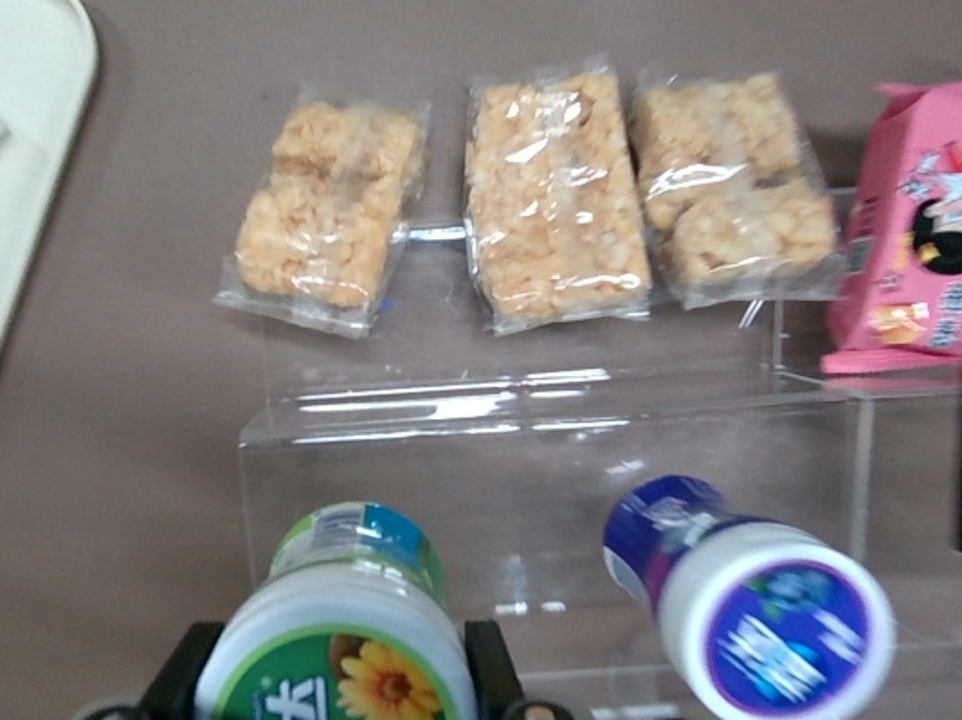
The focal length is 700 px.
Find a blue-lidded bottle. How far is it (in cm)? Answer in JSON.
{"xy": [773, 627], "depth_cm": 18.1}
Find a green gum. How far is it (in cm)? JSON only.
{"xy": [337, 706], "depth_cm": 12.5}
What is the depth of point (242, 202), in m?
0.33
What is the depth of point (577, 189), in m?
0.29
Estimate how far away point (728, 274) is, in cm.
28.0
